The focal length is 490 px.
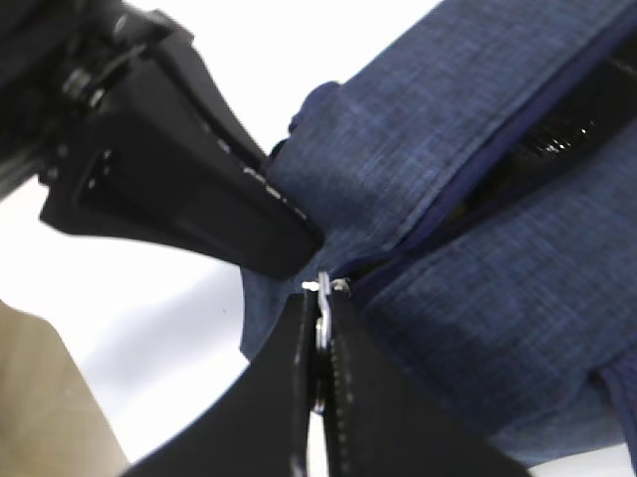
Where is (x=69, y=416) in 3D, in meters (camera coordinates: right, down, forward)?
(-0.582, 0.455, 1.140)

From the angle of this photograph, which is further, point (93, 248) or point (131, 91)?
point (93, 248)

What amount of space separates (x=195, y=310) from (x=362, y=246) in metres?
0.22

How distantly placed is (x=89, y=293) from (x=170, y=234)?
0.790ft

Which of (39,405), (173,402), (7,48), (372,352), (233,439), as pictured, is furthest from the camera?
(39,405)

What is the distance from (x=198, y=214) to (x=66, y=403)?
4.026 feet

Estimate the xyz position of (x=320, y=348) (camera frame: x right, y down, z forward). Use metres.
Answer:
(0.000, 0.026, 0.101)

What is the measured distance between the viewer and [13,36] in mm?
123

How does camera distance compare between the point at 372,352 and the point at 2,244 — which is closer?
the point at 372,352

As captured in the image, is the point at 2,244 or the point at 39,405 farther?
the point at 39,405

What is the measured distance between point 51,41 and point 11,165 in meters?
0.04

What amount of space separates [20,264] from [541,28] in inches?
15.48

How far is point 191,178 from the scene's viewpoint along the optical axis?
14.3 centimetres

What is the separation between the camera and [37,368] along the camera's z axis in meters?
1.21

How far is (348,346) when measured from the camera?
0.293 feet

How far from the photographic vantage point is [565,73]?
13.7 cm

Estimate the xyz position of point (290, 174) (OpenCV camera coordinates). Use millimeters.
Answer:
(-10, -15, 157)

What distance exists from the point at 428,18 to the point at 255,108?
0.898ft

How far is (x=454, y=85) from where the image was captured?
0.14 m

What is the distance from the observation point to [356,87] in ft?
0.51

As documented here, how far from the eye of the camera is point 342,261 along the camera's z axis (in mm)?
150

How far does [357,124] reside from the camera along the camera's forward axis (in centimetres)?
15.0

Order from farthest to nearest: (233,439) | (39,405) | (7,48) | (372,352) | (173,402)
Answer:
(39,405)
(173,402)
(7,48)
(372,352)
(233,439)
